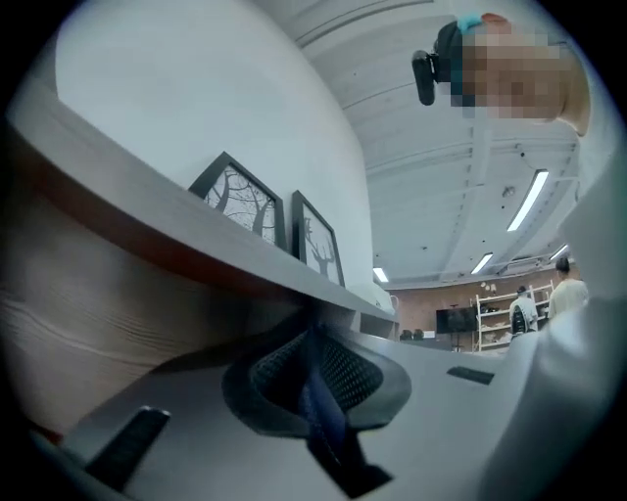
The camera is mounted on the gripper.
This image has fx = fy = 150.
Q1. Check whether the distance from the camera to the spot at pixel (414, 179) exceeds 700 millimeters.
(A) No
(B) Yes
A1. (B) Yes

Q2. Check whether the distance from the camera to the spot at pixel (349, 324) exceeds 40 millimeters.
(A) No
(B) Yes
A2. (B) Yes

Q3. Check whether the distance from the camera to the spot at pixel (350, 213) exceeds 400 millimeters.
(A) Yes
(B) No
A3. (A) Yes

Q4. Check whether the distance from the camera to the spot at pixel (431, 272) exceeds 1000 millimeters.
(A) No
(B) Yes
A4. (B) Yes

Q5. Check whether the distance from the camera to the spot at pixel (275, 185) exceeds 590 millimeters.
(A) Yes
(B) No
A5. (B) No

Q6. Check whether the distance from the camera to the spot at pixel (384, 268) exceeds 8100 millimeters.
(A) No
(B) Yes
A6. (A) No

